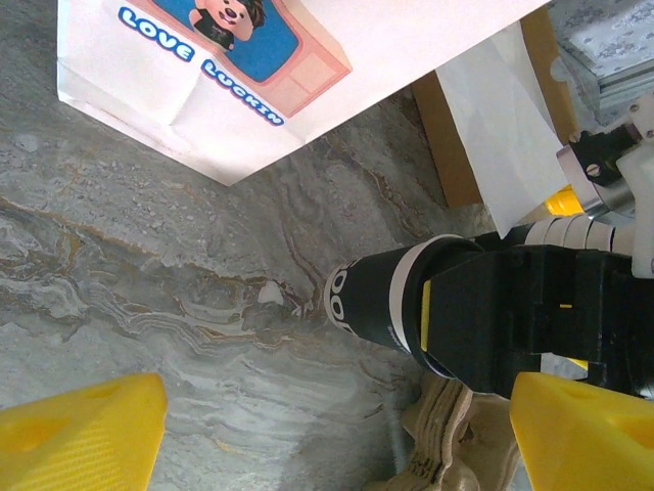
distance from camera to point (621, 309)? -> That's 15.4 centimetres.
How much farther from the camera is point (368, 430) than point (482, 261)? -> I'd say 18.1 centimetres.
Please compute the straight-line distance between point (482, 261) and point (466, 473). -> I get 23.1 centimetres.
